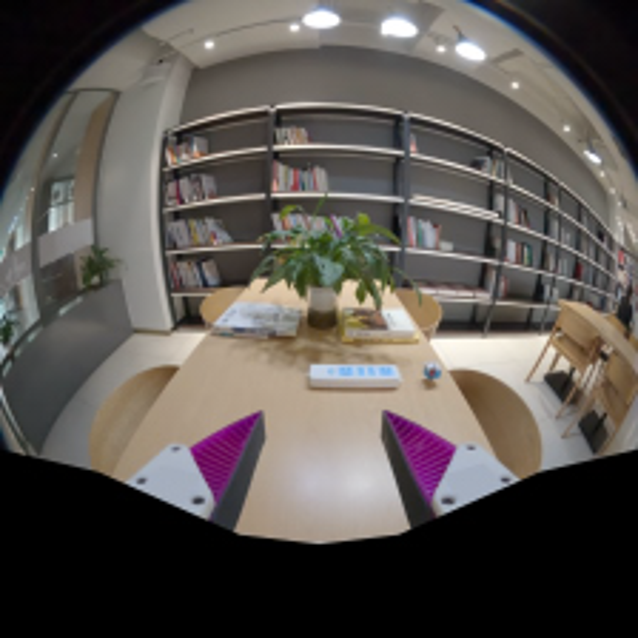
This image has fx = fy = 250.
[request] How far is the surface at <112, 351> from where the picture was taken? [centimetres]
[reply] Approximately 185.0 cm.
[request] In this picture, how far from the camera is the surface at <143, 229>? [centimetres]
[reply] 175.0 cm or so.
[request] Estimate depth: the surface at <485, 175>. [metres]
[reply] Close to 1.515 m.
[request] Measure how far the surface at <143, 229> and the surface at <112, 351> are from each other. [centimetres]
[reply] Looks like 126.9 cm.
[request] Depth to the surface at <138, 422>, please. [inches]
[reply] Approximately 18.6 in.
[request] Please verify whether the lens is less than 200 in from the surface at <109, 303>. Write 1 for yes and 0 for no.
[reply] 1
